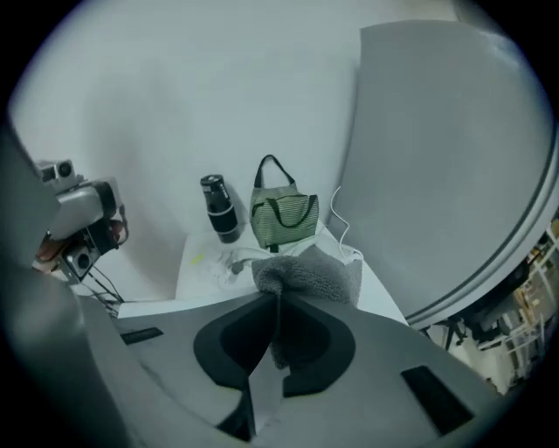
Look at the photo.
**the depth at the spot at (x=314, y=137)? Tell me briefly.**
In this image, the depth of the spot at (x=314, y=137) is roughly 522 mm.

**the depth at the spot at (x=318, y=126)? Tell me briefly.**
In this image, the depth of the spot at (x=318, y=126) is roughly 493 mm.

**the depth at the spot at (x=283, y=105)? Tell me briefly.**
In this image, the depth of the spot at (x=283, y=105) is roughly 410 mm.

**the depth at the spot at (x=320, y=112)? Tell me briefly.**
In this image, the depth of the spot at (x=320, y=112) is roughly 455 mm.

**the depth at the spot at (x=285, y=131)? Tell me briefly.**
In this image, the depth of the spot at (x=285, y=131) is roughly 478 mm.

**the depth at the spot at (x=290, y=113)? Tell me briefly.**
In this image, the depth of the spot at (x=290, y=113) is roughly 434 mm.

